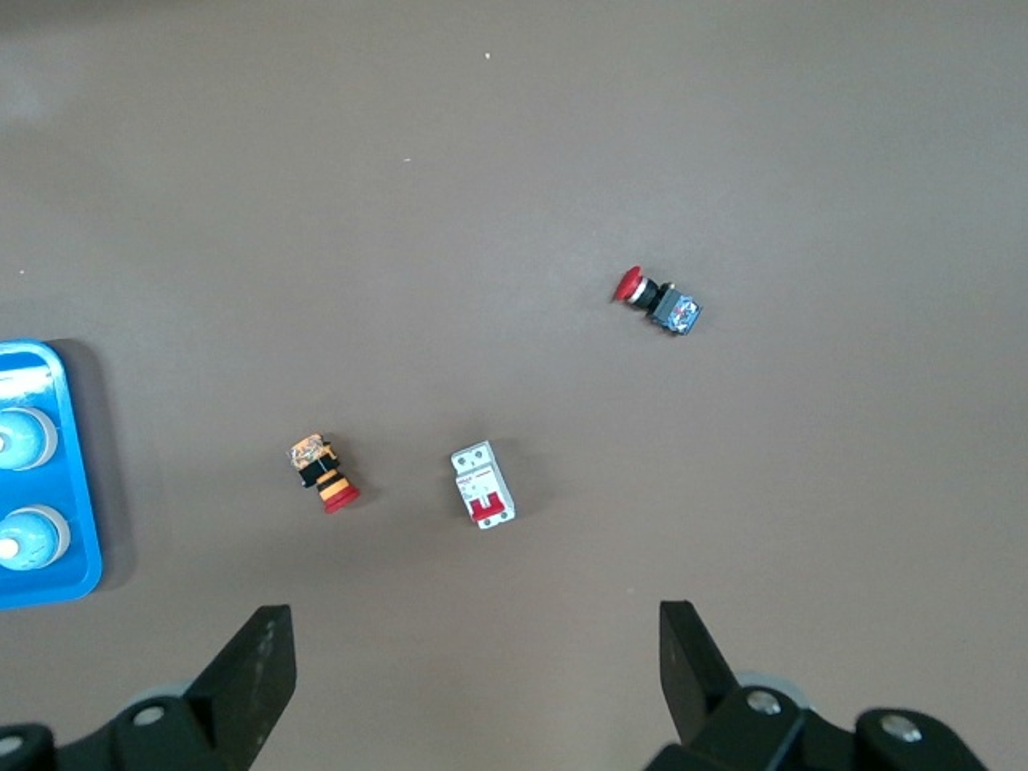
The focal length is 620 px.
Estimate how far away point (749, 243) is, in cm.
61.8
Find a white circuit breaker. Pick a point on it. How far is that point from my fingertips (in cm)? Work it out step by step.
Where the fingertips would meet: at (476, 614), depth ≈ 16.4 cm
White circuit breaker: at (479, 481), depth ≈ 57.2 cm
Forward = object depth − fingertip depth = 57.2 − 16.4 = 40.8 cm
Right of the fingertips ≈ -2.4 cm
Down from the fingertips ≈ 2.6 cm
Total distance = √(forward² + right² + down²) = √(40.8² + (-2.4)² + 2.6²) = 41.0 cm
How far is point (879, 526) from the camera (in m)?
0.641
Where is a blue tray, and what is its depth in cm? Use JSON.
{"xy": [34, 381], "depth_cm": 62.5}
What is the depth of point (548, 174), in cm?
61.2
